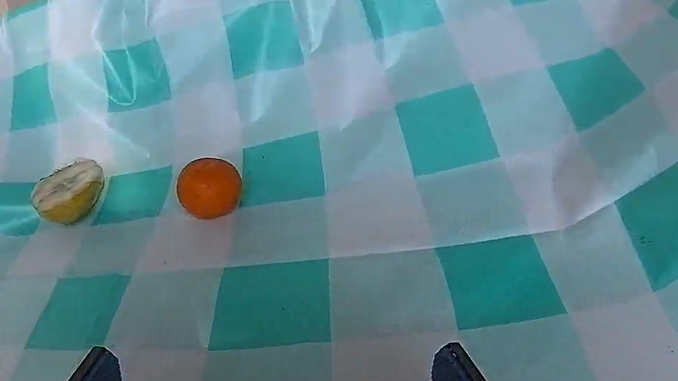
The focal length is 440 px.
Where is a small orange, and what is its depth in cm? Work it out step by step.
Pixel: (206, 183)
Endpoints: (176, 188), (241, 188)
Apparent span = 241 - 176 = 65 px
Physical span ≈ 4.1 cm
Distance from the camera = focal length · physical span / apparent span = 440 · 4.1 / 65 = 27.8 cm
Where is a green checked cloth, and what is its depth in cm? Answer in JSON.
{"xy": [573, 160], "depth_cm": 21.9}
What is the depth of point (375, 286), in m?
0.21
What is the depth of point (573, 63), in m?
0.23
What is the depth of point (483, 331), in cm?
17.7
